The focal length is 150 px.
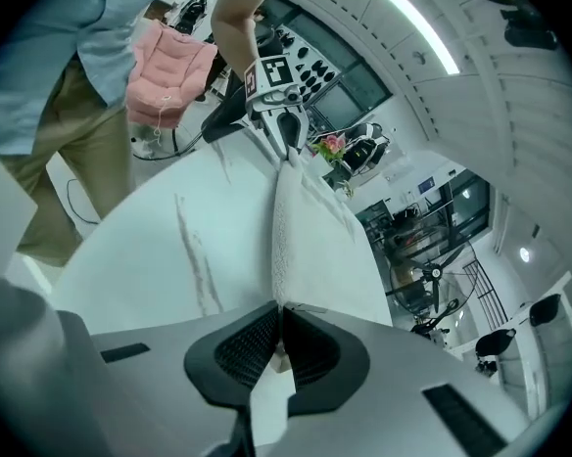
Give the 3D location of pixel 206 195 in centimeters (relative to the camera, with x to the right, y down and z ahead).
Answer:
(-8.7, -3.7, 14.8)

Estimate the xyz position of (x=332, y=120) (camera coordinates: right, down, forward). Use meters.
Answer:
(0.985, -2.263, 2.657)

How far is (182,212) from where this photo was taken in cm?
11.8

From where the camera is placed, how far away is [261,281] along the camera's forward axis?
5.76 inches

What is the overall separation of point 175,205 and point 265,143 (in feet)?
1.06

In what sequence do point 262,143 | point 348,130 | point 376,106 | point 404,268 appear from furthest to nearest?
1. point 404,268
2. point 376,106
3. point 348,130
4. point 262,143

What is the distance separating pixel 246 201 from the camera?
19.2 cm

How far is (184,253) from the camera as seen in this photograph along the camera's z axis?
0.339 ft

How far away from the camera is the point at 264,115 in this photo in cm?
23.5

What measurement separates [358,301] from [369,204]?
313.9cm

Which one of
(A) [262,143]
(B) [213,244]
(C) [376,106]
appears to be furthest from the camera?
(C) [376,106]

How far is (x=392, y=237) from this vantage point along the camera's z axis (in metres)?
3.82

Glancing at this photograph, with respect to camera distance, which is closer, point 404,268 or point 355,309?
point 355,309

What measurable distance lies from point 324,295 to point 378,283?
0.42 meters

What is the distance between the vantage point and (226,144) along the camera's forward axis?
0.743ft

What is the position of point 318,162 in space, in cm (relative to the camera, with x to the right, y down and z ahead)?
(11.8, -23.5, 50.1)

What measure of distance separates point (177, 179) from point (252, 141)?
0.766 ft

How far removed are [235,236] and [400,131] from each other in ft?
12.13

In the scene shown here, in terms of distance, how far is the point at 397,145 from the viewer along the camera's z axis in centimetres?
213.3

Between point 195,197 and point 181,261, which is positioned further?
point 195,197

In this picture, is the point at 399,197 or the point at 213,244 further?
the point at 399,197

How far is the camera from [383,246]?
4.08 m

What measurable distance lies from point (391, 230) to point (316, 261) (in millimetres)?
4330
